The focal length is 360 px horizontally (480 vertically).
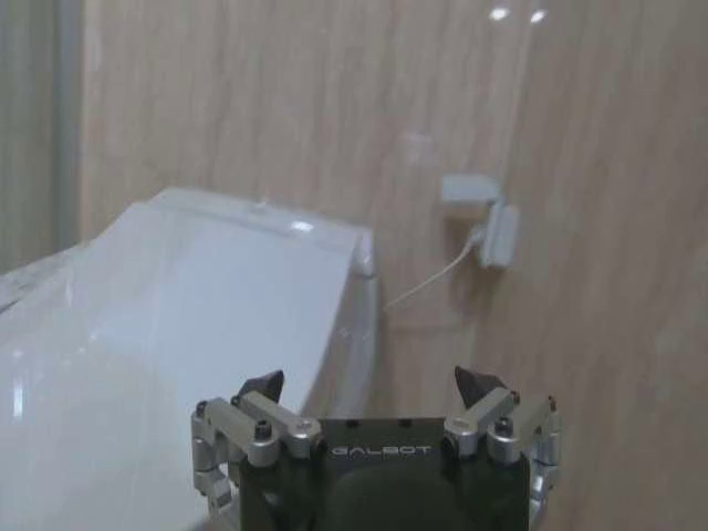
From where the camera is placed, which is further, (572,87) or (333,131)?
(333,131)

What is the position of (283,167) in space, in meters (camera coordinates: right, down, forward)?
(-0.166, -0.176, 0.812)

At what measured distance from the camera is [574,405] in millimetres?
376

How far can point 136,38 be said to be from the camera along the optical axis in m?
0.813

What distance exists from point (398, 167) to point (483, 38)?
26.9 centimetres

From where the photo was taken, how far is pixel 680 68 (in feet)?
1.028

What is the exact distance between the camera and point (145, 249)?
50.7 centimetres

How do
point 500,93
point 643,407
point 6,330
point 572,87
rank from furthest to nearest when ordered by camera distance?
point 500,93 → point 572,87 → point 6,330 → point 643,407

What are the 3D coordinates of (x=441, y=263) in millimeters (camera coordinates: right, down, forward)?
(186, -11, 782)

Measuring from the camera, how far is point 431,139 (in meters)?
0.774

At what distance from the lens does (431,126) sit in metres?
0.773

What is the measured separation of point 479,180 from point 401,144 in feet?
0.617

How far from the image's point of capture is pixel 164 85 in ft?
2.673

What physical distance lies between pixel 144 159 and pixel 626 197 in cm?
90.6

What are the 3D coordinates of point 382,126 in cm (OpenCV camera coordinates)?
(5.6, -23.9, 78.9)

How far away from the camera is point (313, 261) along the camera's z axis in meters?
0.512

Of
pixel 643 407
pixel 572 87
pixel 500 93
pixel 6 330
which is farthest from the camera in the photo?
pixel 500 93

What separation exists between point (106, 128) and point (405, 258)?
726 mm

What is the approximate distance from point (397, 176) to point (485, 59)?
10.17 inches

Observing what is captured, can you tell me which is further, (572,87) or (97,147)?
(97,147)

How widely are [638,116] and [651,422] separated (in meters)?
0.229

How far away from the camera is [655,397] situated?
27.4 centimetres

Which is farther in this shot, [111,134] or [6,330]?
[111,134]
